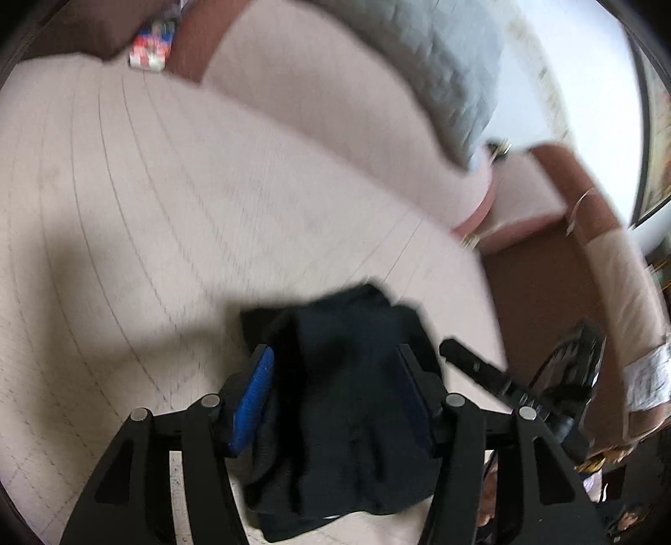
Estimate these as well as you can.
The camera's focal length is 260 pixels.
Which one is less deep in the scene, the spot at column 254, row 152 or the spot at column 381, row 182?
spot at column 254, row 152

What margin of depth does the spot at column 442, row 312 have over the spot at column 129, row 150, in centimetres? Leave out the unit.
23.2

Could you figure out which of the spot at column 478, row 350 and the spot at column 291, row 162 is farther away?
spot at column 478, row 350

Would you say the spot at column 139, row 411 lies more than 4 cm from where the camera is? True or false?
True

